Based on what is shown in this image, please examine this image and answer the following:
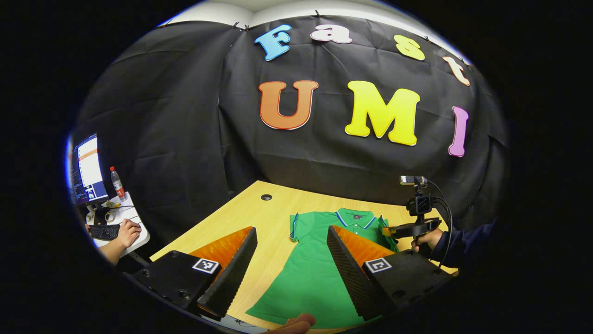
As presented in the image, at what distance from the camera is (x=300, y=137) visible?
69.4 cm

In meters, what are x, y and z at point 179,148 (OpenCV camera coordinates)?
(-0.599, -0.127, 0.595)

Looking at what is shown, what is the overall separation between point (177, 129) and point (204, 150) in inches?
8.53

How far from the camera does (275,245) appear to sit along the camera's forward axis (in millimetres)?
415

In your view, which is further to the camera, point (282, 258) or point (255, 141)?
point (255, 141)

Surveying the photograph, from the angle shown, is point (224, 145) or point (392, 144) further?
point (224, 145)

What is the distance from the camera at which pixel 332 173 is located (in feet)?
2.283

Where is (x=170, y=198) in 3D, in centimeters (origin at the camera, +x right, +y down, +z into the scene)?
(-69.7, 18.5, 59.9)

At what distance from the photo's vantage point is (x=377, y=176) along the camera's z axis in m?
0.626

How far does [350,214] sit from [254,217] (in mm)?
397

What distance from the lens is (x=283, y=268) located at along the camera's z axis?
0.329 m

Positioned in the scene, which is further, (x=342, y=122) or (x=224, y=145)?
(x=224, y=145)

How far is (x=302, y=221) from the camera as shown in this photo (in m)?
0.533

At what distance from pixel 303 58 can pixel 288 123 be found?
0.430 meters

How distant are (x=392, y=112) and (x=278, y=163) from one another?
62.8cm

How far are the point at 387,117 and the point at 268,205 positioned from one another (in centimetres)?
69.9

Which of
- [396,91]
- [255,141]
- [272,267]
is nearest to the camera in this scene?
[272,267]

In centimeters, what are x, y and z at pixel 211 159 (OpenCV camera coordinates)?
(-48.0, -6.8, 76.5)

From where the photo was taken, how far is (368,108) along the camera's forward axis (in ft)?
1.793

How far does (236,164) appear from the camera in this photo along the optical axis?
850 millimetres

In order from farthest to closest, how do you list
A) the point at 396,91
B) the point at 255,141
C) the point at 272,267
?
the point at 255,141 > the point at 396,91 > the point at 272,267

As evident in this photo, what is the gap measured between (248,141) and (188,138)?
1.113 ft

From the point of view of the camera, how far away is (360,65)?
48.6 centimetres
